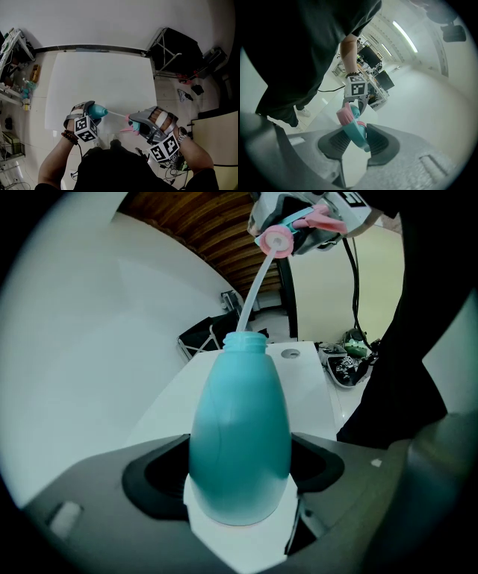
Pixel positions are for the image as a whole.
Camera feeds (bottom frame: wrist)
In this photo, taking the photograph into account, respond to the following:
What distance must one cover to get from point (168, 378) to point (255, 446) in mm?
1305

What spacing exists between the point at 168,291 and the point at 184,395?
140.9 centimetres

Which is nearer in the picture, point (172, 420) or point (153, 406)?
point (172, 420)

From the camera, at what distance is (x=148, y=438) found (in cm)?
27.8

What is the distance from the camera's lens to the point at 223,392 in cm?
6.2

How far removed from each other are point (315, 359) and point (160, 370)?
1262 millimetres

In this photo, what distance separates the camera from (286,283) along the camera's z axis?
1.24 m

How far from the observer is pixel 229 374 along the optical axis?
6.3 centimetres

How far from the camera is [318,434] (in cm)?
16.8

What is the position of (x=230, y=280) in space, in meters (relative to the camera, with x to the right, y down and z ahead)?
(-0.189, -2.426, 2.170)

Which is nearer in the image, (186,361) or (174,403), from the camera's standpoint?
(174,403)

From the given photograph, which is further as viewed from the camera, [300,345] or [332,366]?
[332,366]

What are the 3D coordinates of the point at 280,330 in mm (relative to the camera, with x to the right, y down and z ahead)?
(934, -1139, 2326)

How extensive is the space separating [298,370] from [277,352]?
0.13 metres

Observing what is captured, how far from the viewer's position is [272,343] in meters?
1.99

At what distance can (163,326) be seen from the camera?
3.286ft

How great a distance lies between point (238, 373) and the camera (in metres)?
0.06
